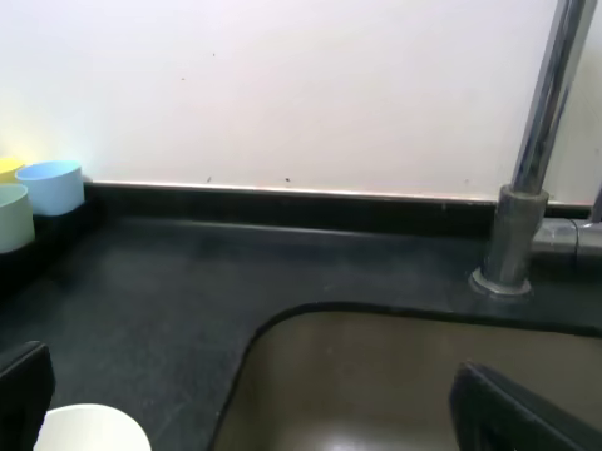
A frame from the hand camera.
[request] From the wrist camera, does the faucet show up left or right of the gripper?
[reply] To center on the faucet, the arm must translate right.
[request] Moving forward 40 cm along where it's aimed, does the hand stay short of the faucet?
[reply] no
